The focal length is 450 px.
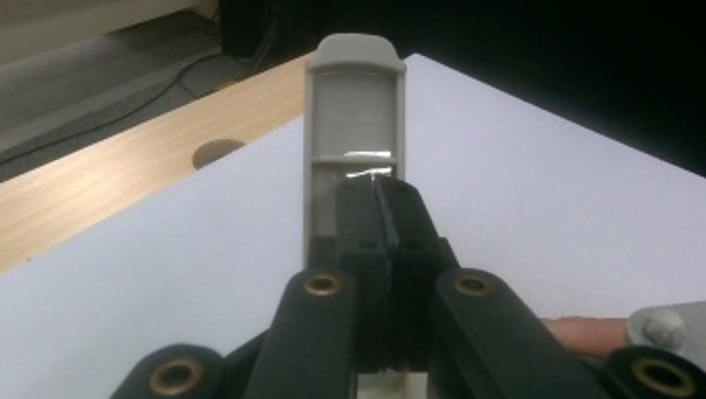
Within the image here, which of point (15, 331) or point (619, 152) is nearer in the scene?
point (15, 331)

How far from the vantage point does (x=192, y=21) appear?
1.956 meters

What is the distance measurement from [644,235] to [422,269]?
11.99 inches

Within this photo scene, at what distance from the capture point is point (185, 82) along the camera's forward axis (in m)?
1.623

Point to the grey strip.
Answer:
[354, 113]

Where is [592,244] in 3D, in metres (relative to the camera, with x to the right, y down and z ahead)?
(0.160, 0.030, 0.310)

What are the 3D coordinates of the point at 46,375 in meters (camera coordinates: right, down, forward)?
(-0.144, 0.083, 0.205)

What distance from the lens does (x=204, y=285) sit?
251 mm

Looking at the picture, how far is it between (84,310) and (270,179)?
142mm

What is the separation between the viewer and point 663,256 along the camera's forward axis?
0.310 meters

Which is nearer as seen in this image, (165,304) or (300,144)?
(165,304)

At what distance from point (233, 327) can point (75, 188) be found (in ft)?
0.591

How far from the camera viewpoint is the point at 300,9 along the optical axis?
1304 millimetres

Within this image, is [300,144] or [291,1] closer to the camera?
[300,144]

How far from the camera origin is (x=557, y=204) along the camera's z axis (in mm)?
335

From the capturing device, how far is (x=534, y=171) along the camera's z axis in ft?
1.183

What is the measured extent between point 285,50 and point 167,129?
1.135 m

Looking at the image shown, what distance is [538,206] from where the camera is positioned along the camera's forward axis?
1.087 feet
